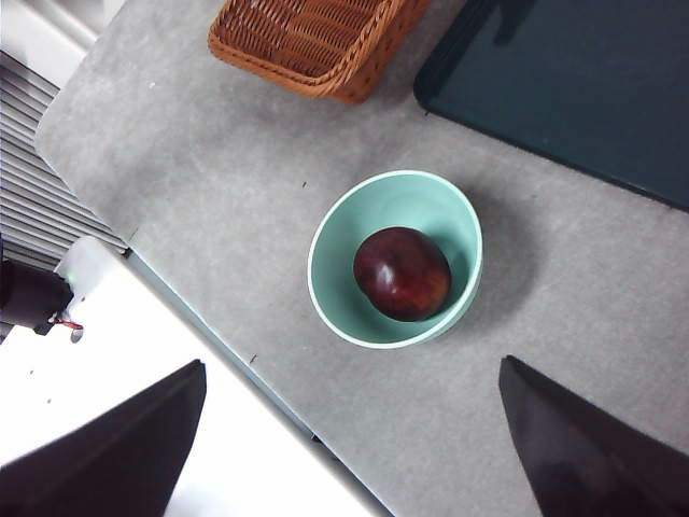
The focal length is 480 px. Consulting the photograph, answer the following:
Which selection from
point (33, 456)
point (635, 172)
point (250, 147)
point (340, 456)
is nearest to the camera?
point (33, 456)

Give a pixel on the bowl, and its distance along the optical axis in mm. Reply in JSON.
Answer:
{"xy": [350, 221], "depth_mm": 357}

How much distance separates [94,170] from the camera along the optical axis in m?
0.598

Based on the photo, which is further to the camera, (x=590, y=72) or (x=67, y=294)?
(x=67, y=294)

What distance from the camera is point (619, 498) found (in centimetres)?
7.6

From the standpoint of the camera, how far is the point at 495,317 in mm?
322

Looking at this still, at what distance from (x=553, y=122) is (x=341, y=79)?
0.159 meters

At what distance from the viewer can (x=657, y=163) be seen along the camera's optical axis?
304mm

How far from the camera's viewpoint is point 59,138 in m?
0.663

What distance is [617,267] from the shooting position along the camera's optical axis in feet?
0.980

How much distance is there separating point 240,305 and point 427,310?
18.3 cm

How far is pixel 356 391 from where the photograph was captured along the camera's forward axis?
0.348m

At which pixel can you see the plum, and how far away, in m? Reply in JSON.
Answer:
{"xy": [402, 273], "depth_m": 0.300}

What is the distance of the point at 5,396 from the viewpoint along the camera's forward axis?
52.5cm

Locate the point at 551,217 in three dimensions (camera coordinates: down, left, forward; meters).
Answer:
(-0.027, -0.133, 0.327)

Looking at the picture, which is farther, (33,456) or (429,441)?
(429,441)

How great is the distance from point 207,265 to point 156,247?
77 mm

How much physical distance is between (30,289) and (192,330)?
189 mm

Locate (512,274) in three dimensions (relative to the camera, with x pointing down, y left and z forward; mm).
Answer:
(11, -107, 327)
